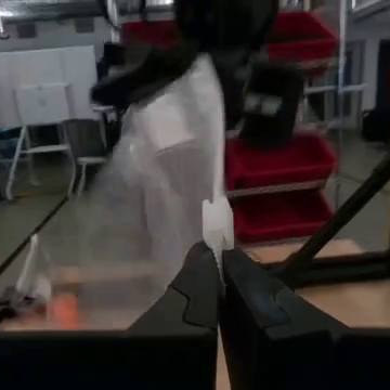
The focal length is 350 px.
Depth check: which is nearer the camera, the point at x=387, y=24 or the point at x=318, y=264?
the point at x=318, y=264
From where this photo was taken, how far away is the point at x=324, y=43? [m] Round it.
1.8 metres
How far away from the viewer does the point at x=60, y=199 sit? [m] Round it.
4.3 metres
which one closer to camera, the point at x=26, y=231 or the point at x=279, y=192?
the point at x=279, y=192
